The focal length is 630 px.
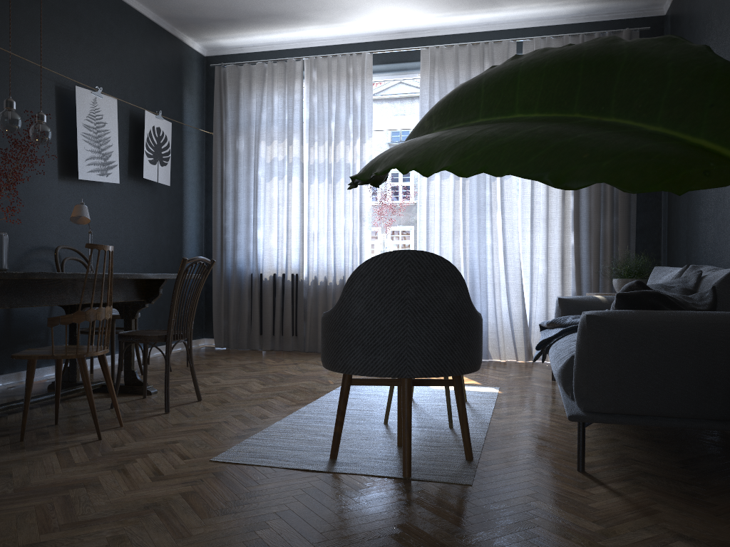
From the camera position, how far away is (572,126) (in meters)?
0.25

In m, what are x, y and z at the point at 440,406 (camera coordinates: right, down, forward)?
(0.42, 0.68, 3.49)

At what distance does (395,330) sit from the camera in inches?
88.0

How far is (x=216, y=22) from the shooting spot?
569 centimetres

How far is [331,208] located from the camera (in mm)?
5864

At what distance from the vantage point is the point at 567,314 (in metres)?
4.25

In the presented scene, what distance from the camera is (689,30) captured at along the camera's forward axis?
451 centimetres

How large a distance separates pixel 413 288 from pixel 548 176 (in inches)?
78.4

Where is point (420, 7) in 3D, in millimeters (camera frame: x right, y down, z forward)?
(467, -2335, 5341)

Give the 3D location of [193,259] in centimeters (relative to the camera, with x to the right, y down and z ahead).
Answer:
(-90, -13, 333)

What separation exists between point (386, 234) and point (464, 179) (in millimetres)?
929

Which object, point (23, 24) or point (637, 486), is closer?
point (637, 486)

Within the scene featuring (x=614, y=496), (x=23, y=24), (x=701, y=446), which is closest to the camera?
(x=614, y=496)

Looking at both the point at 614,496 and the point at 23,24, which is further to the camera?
the point at 23,24

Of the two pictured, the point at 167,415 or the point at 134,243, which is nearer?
the point at 167,415

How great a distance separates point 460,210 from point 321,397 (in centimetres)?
254

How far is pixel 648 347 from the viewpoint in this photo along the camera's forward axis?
219 cm

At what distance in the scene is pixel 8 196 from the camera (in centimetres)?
367

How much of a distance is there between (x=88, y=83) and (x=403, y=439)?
3.91m

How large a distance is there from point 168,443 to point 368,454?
863 mm

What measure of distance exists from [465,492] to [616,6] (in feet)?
15.5

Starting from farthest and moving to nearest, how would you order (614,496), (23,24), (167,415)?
1. (23,24)
2. (167,415)
3. (614,496)

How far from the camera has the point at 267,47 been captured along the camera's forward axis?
20.4ft
